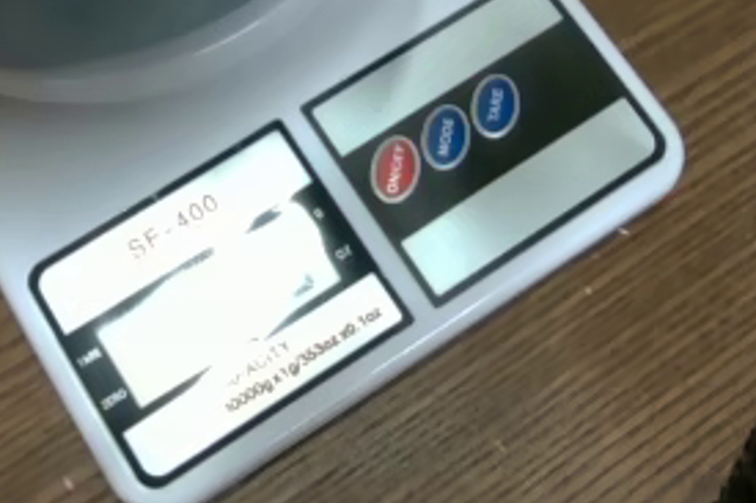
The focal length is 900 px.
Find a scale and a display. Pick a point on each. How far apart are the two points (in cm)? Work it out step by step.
Scale: pixel (262, 202), depth ≈ 20.4 cm
Display: pixel (213, 300), depth ≈ 19.8 cm
Offset across the image ≈ 2.4 cm
Depth offset = 20.4 - 19.8 = 0.6 cm
Distance = √(offset across the image² + depth offset²) = √(2.4² + 0.6²) = 2.5 cm
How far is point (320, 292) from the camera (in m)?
0.20
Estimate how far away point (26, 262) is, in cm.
20.1
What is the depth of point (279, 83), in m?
0.21
